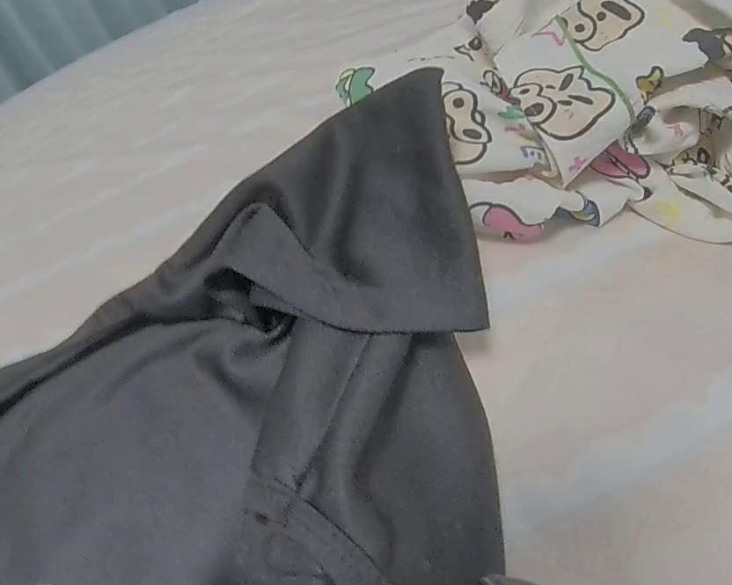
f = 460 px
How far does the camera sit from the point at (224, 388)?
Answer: Roughly 6.5 in from the viewpoint.
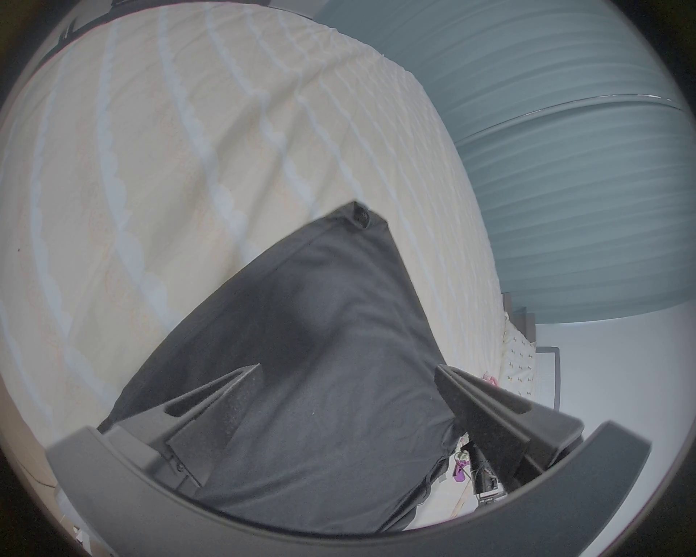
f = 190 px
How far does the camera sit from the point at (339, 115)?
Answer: Roughly 8.7 in from the viewpoint.
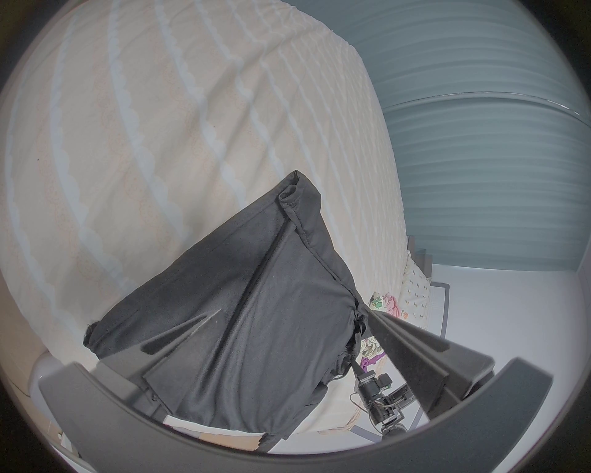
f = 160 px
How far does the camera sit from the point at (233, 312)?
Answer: Roughly 6.8 in from the viewpoint.
